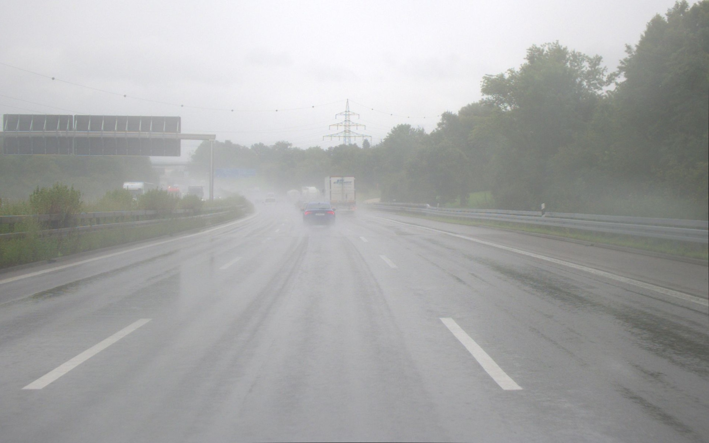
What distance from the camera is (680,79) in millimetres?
71841

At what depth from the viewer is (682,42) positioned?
3014 inches

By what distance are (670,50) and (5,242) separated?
187 feet

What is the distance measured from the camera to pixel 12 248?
27391 millimetres

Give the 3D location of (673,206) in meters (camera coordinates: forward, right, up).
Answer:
(54.99, 13.98, 0.46)

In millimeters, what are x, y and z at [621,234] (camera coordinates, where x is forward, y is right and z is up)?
(40976, 8730, -551)

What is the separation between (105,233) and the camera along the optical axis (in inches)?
1559

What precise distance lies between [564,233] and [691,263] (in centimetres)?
1843

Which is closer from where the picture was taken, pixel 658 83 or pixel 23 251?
pixel 23 251

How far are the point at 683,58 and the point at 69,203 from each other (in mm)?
46072

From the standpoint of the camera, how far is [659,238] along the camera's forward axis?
36.1m

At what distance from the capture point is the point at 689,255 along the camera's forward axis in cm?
3063

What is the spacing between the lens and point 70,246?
110ft

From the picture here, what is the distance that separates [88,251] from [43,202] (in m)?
1.93

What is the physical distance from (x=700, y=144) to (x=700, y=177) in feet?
13.7

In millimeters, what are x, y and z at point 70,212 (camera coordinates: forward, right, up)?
(36712, -8166, 124)

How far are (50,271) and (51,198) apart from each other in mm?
9912

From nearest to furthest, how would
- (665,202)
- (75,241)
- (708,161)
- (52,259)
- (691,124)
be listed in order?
(52,259)
(75,241)
(665,202)
(708,161)
(691,124)

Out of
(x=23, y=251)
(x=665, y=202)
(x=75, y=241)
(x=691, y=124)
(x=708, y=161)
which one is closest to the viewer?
(x=23, y=251)

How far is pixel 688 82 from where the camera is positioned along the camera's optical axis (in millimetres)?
71863

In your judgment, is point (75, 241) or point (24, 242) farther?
point (75, 241)

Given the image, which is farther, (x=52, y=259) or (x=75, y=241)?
(x=75, y=241)

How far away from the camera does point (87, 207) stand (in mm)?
36726
